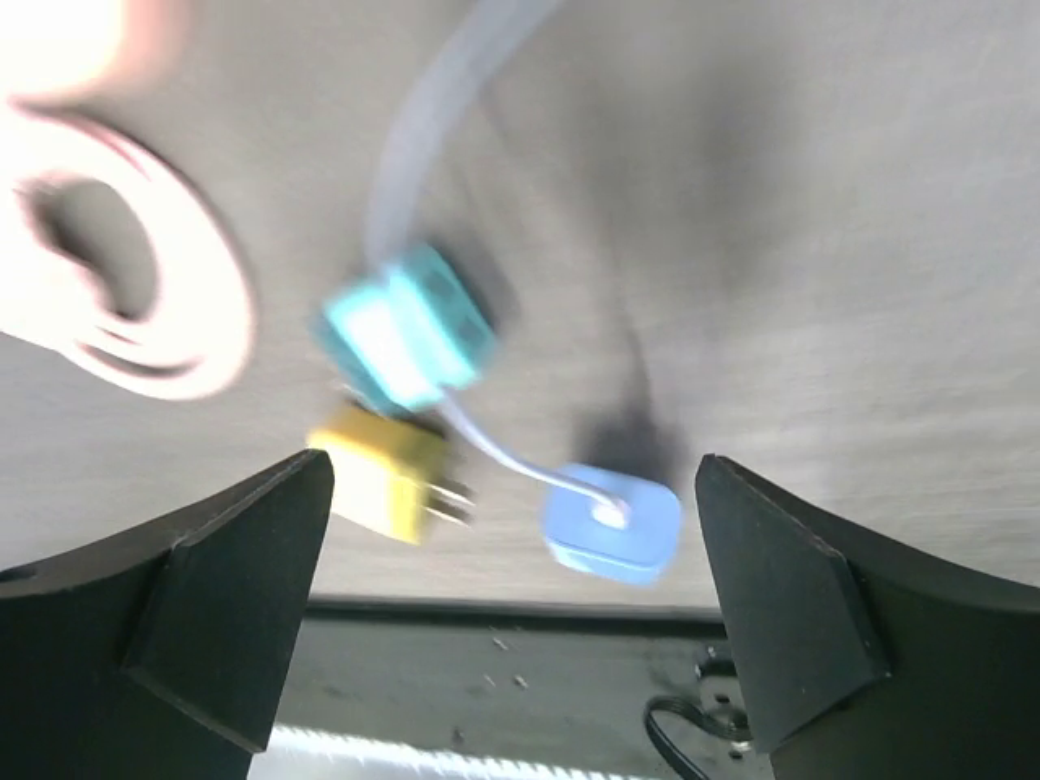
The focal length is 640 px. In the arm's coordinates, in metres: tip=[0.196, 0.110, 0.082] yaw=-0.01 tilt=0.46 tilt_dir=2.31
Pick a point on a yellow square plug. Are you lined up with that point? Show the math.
Yellow square plug: pixel (387, 462)
Where the gripper would land: (585, 336)
Error right in the picture ≈ -0.065 m
Error up in the picture ≈ -0.049 m
Picture right, in the arm's axes = (cos(yaw), sin(yaw)) = (cos(-0.01), sin(-0.01)) = (1.000, -0.010)
Picture up, in the arm's axes = (-sin(yaw), cos(yaw)) = (0.010, 1.000)
Move = error right × picture right + error up × picture up = -0.065 × (1.000, -0.010) + (-0.049) × (0.010, 1.000) = (-0.065, -0.048) m
Target = tip + move = (0.196, 0.110) + (-0.065, -0.048) = (0.131, 0.062) m
Distance to move = √((-0.065)² + (-0.048)²) = 0.081 m
Lined up (within 0.02 m)? 0.081 ≥ 0.02, so no
